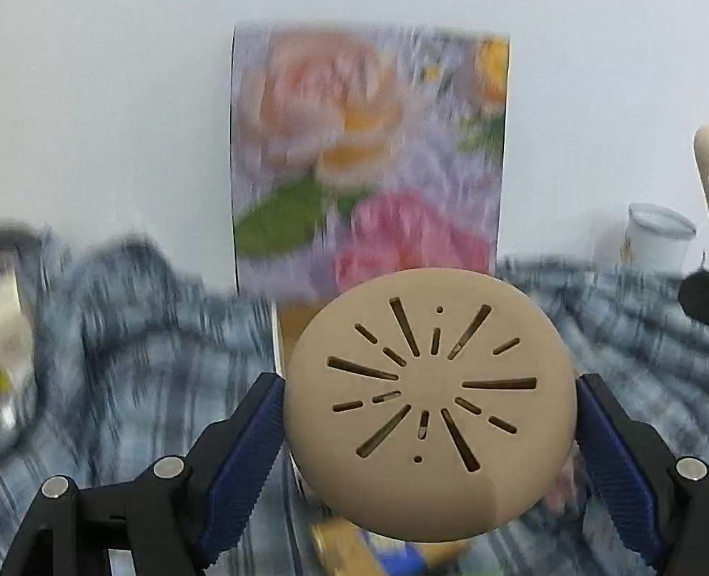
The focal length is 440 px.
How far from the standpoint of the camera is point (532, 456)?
0.293ft

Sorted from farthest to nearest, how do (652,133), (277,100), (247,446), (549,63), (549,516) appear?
1. (652,133)
2. (549,63)
3. (277,100)
4. (549,516)
5. (247,446)

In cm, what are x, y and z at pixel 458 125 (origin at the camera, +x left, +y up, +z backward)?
(-10.6, 17.0, -42.8)

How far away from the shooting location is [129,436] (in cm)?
30.1

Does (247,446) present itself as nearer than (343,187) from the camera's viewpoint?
Yes

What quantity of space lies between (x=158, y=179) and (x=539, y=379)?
18.48 inches

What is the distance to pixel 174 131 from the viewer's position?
1.416 ft

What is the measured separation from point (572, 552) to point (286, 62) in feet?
1.597

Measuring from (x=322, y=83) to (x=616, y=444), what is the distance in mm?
417

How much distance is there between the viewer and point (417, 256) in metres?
0.478

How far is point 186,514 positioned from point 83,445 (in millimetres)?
284

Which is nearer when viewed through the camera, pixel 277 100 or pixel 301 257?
pixel 277 100

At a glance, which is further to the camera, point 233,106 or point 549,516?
point 233,106

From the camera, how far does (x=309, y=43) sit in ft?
1.283

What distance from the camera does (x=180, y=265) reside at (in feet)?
1.670

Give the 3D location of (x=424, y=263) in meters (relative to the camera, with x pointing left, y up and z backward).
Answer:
(-0.077, 0.027, -0.481)

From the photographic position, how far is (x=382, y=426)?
0.100 metres

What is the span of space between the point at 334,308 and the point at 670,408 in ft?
1.215

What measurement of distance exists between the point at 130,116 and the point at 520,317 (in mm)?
467

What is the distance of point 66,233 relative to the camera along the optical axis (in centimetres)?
46.3

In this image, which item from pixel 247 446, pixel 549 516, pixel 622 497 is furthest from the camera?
pixel 549 516

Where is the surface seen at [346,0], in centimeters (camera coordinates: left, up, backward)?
(2.0, 29.6, -38.5)

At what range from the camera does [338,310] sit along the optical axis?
121mm
